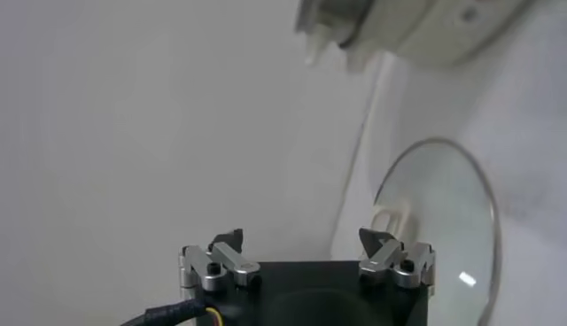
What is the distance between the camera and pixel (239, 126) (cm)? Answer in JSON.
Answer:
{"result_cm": 69.5}
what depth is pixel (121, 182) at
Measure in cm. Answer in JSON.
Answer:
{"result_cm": 70.5}
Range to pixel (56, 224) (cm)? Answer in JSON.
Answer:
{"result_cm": 71.2}
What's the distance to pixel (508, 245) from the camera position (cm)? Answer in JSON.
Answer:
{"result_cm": 25.2}
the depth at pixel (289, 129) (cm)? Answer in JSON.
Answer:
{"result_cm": 70.2}
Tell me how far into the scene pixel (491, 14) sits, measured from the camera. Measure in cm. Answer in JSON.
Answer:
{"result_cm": 28.4}
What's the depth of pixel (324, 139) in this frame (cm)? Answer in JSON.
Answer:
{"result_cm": 71.0}
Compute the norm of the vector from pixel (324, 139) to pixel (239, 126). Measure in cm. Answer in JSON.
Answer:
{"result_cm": 20.7}
